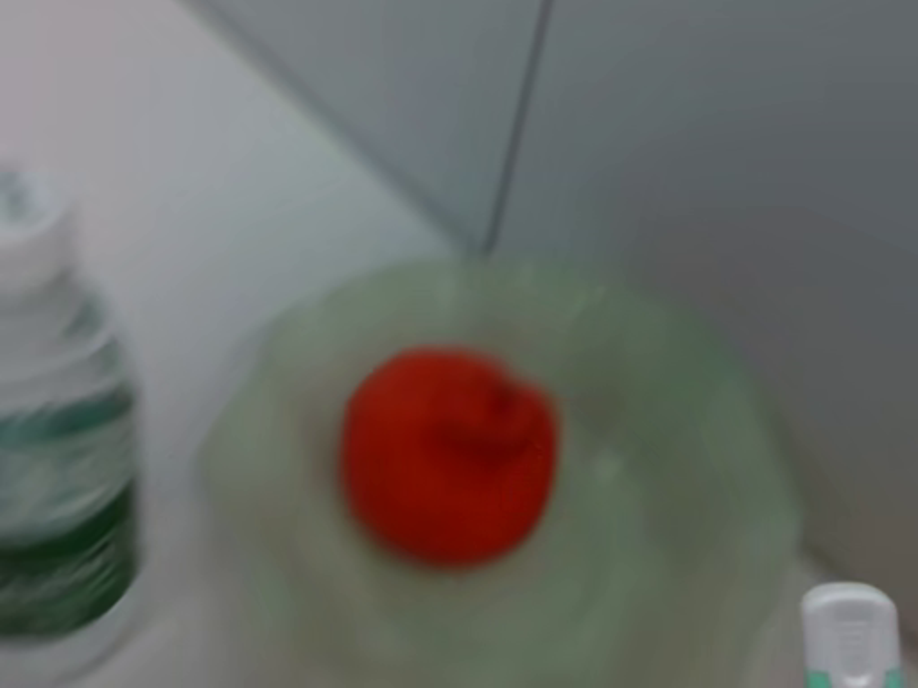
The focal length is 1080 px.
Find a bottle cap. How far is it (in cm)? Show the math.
Position in the image: (38, 221)
Opposite edges: (37, 176), (37, 289)
Apparent size = 289 - 176 = 113 px
Actual size ≈ 3.0 cm
Distance from the camera = focal length × actual size / apparent size = 1080 × 3.0 / 113 = 28.7 cm
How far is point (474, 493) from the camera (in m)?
0.402
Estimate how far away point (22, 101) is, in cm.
58.8
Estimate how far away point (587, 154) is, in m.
0.472
